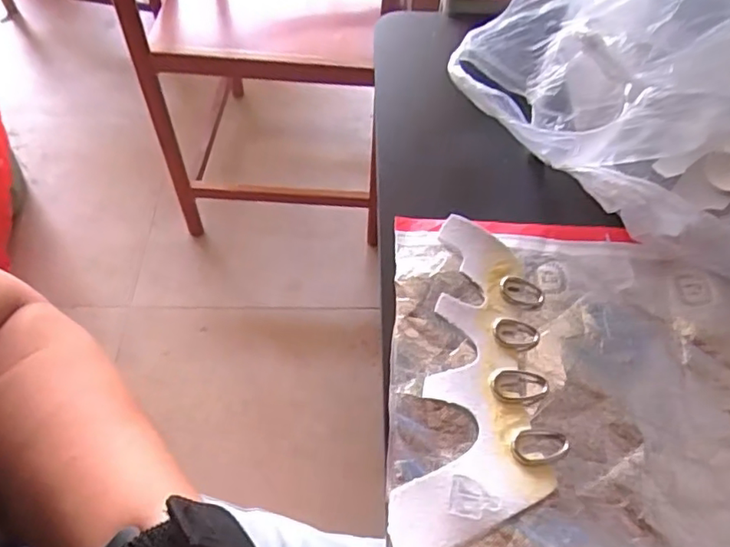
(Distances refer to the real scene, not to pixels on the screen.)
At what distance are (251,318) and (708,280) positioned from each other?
918 millimetres

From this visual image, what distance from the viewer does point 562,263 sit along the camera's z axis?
39.2cm

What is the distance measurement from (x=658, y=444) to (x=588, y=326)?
3.12 inches

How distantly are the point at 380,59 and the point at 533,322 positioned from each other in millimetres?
409

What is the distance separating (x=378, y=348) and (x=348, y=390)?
0.110 meters

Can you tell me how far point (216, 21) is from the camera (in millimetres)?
1316

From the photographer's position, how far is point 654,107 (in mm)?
378

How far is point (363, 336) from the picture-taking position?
3.864 feet

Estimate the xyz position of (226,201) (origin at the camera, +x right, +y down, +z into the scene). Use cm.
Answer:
(-29.6, -15.3, 127.3)

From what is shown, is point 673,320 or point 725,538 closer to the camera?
point 725,538

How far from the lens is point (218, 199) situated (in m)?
1.252

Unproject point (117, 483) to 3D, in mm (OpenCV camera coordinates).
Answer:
(-87, 74, 207)

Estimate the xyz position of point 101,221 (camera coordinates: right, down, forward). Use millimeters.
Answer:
(-576, -112, 1307)

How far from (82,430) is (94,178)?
132.7 cm

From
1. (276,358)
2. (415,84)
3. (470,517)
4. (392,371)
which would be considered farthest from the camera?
(276,358)

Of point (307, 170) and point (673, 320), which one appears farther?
point (307, 170)

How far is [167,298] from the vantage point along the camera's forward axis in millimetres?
1249

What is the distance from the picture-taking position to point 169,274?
125.4 cm

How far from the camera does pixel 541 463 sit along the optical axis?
310 mm

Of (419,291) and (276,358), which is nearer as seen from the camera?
(419,291)

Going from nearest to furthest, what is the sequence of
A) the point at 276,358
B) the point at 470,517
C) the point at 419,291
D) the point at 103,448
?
the point at 103,448 → the point at 470,517 → the point at 419,291 → the point at 276,358

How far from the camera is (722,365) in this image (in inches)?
13.79

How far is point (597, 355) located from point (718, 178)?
5.90 inches
